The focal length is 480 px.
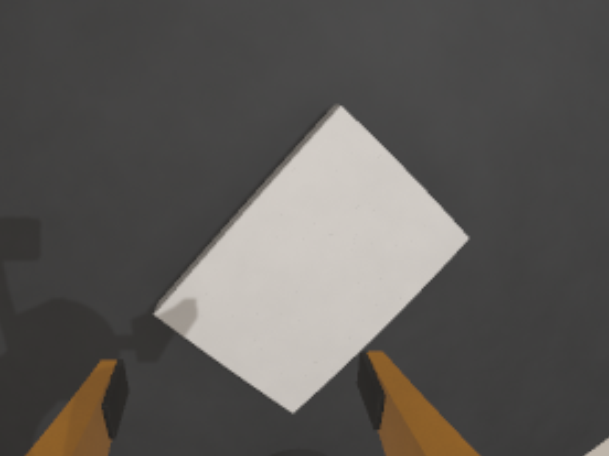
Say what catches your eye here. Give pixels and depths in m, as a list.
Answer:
- box (312, 263): 0.351 m

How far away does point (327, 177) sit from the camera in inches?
13.21

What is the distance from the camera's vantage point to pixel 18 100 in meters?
0.305

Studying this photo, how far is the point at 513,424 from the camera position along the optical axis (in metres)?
0.459

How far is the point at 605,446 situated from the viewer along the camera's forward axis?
1.888 ft

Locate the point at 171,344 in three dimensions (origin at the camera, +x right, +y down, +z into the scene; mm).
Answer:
(-108, 95, 374)

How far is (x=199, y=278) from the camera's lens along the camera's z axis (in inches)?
13.42

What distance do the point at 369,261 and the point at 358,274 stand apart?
0.042 feet

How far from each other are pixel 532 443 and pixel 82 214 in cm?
51.9

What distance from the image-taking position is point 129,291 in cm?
35.7

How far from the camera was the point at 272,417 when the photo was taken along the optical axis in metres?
0.408

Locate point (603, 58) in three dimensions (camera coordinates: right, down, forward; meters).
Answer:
(0.274, -0.155, 0.366)

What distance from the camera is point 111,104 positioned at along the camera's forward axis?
0.319 metres
